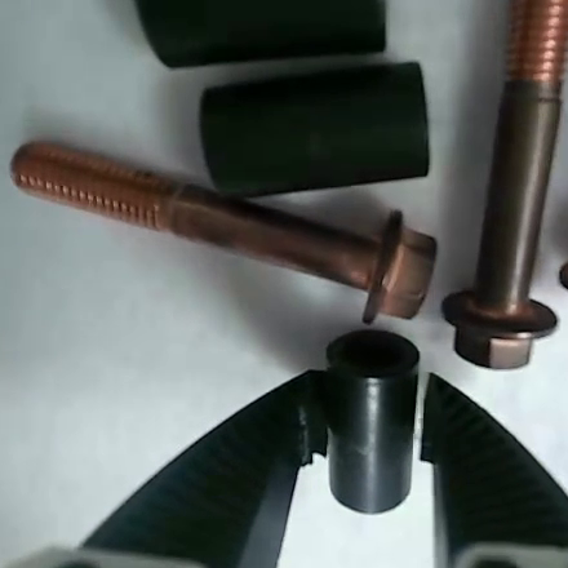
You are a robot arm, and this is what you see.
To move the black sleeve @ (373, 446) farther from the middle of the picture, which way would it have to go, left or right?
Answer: right
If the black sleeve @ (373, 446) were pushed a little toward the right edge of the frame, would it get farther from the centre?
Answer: yes
